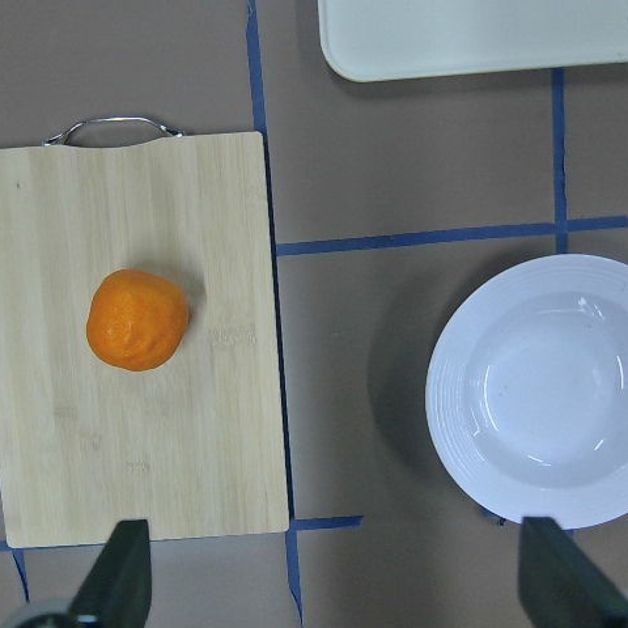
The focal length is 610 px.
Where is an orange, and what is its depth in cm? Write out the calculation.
Position in the image: (138, 321)
Endpoints: (123, 368), (150, 274)
Span in pixels = √((150 - 123)² + (368 - 274)²) = 98 px
True span ≈ 7.1 cm
Depth = focal length × true span / span in pixels = 610 × 7.1 / 98 = 44.2 cm
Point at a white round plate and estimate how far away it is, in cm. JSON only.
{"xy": [561, 380], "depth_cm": 50.9}
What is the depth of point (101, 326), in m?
0.426
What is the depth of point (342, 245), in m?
0.501
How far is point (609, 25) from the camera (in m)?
0.479
